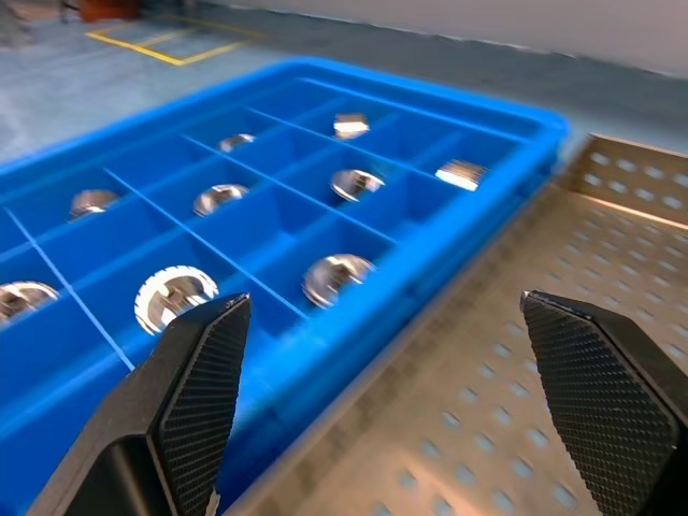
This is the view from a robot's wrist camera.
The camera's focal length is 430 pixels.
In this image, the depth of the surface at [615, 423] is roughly 6.9 cm.
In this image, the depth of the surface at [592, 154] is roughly 26.8 cm.
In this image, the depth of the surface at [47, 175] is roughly 24.2 cm.
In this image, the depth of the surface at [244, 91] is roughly 31.5 cm.
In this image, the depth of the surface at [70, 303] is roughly 18.5 cm.
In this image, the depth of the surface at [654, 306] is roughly 23.1 cm.
